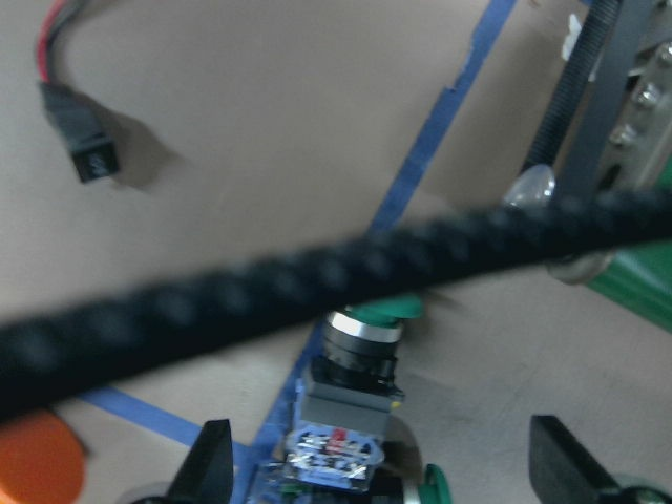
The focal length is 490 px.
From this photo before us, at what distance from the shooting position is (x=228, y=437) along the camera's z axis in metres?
0.14

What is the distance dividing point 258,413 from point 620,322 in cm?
16.4

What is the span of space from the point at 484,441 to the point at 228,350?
0.12 meters

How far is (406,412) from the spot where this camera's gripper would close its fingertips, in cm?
5.8

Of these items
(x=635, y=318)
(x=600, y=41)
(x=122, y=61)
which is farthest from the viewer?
(x=635, y=318)

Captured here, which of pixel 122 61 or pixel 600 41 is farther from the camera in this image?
pixel 122 61

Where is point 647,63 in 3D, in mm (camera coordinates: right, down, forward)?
(96, -59, 151)

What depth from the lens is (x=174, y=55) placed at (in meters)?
0.19

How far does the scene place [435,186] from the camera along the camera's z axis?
0.20 meters

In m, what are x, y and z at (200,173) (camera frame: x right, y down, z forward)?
(-0.056, -0.032, 0.195)

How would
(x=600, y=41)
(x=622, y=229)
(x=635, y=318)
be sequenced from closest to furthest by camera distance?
(x=622, y=229) → (x=600, y=41) → (x=635, y=318)

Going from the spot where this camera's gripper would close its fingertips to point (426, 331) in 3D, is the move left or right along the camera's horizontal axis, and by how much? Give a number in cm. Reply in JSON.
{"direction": "right", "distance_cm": 2.6}

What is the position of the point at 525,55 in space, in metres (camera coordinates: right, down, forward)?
(0.078, -0.083, 0.203)

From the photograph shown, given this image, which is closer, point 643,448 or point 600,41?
point 600,41

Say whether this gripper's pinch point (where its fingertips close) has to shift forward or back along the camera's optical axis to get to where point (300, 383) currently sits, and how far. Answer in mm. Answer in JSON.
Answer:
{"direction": "forward", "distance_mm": 27}

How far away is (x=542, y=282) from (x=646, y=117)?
0.281 feet

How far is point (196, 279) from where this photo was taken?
0.650 ft

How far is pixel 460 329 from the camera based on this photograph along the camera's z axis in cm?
21.2

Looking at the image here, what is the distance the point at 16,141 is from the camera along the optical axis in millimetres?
186

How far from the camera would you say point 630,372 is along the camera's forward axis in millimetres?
221

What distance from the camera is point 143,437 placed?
20.3 cm

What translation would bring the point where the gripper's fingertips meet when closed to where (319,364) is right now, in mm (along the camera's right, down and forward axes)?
(-20, -15, 26)

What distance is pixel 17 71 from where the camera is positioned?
184 millimetres

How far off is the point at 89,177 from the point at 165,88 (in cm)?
4.6

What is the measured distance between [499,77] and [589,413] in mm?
155

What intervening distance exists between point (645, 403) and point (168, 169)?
0.23 metres

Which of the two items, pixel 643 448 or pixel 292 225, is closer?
pixel 292 225
